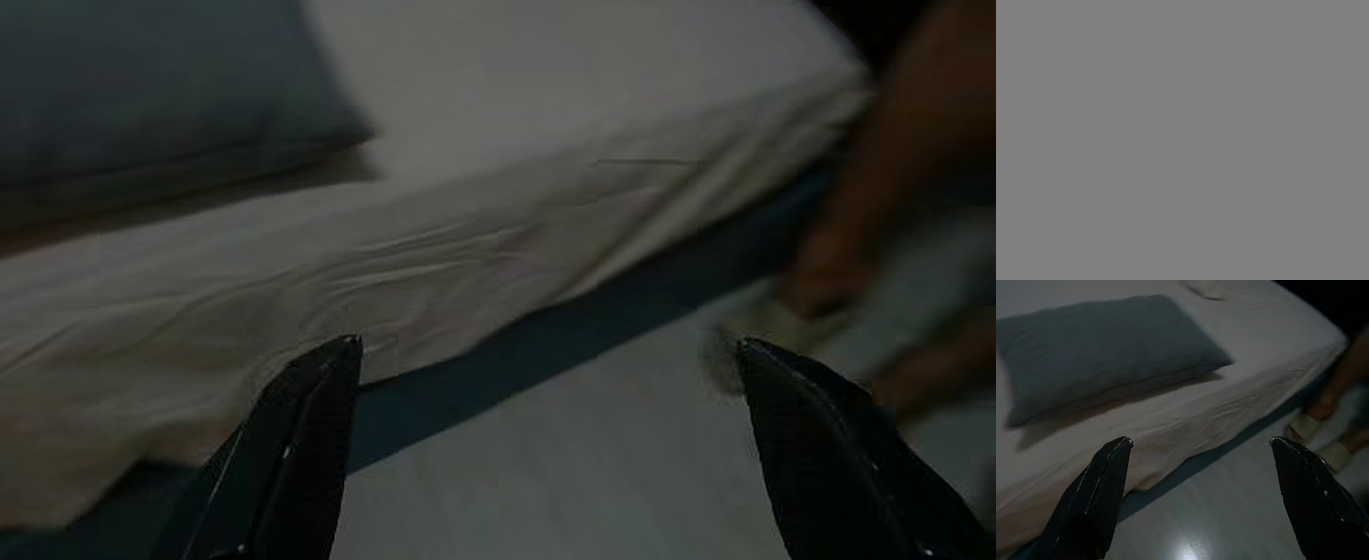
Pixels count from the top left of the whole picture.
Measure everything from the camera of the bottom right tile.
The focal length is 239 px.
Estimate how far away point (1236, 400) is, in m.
0.638
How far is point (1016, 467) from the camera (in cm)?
40.6
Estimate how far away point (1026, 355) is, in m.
0.392
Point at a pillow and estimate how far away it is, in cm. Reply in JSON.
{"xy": [1100, 344], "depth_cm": 43.1}
